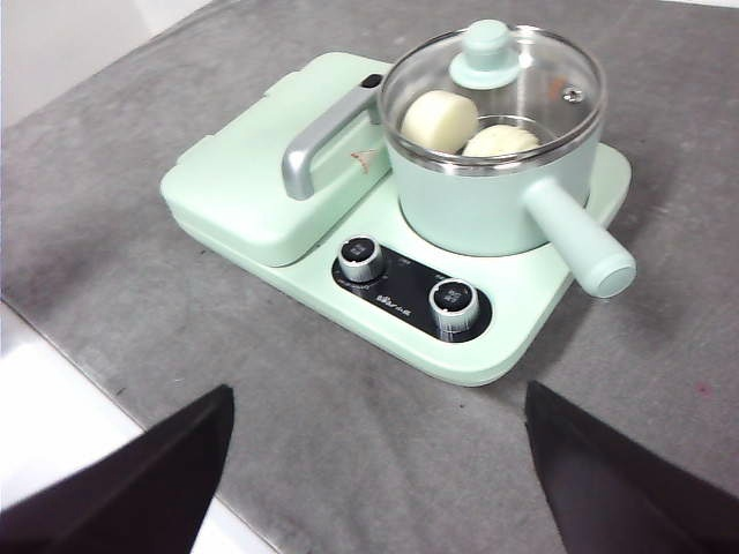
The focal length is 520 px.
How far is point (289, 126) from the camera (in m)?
0.485
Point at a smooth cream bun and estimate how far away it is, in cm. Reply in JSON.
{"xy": [439, 119], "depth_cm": 39.7}
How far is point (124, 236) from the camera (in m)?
0.571
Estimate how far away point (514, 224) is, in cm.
36.3
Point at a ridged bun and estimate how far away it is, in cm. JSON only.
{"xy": [502, 141], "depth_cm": 37.3}
